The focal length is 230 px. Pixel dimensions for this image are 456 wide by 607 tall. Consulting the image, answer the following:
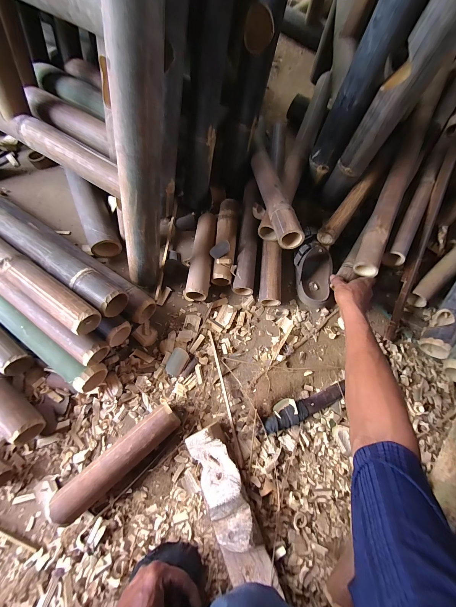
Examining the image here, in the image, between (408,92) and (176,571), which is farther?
(408,92)

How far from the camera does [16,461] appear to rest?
45.6 cm

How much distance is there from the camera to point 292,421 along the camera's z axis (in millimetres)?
493

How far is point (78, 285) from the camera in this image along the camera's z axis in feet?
1.531

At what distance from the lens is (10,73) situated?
0.438 m

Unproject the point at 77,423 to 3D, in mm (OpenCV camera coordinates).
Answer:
(-314, 251, 490)

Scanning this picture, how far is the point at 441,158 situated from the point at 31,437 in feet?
3.854

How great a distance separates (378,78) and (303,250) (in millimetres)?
352

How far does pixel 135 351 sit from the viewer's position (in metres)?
0.550

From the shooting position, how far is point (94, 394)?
51.1 centimetres

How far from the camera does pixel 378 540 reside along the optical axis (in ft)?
0.671

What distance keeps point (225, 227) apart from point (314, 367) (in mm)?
420

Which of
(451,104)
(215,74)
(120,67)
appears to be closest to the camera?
(120,67)

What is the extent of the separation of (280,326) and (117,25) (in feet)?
1.832

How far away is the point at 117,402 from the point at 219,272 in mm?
370

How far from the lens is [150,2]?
0.258 metres

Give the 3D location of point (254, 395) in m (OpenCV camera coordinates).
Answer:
(0.059, 0.206, 0.525)

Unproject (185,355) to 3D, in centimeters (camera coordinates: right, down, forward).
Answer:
(-9.8, 12.0, 54.2)

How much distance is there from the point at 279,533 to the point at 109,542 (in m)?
0.309

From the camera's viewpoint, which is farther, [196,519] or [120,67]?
[196,519]

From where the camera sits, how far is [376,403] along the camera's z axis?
31.7 cm

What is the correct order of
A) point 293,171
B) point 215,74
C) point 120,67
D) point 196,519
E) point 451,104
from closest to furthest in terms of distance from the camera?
point 120,67 < point 196,519 < point 215,74 < point 293,171 < point 451,104
